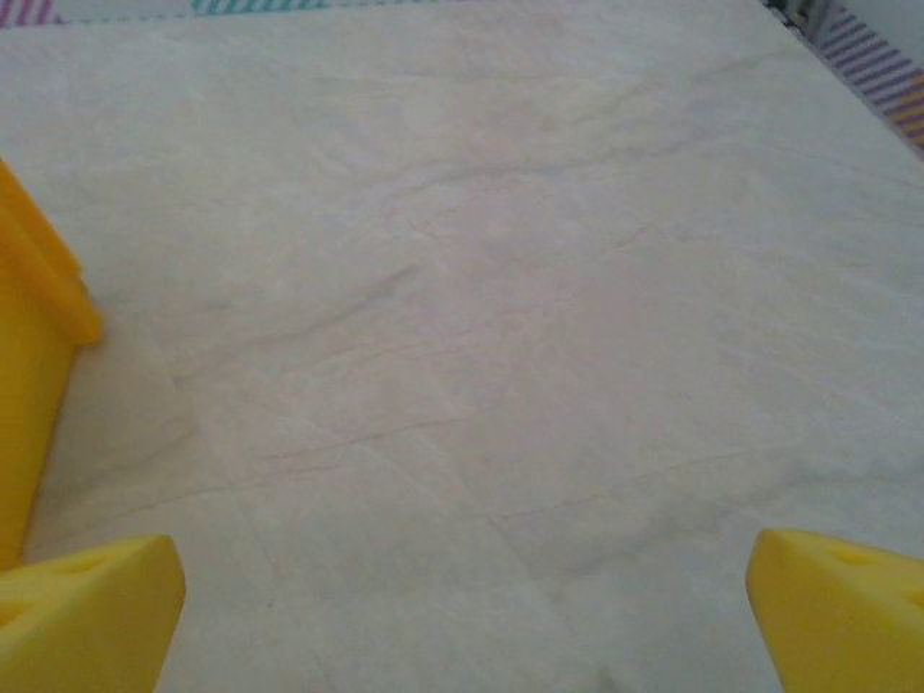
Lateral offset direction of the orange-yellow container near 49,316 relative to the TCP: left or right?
left

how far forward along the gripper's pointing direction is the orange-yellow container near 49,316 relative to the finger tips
10 cm

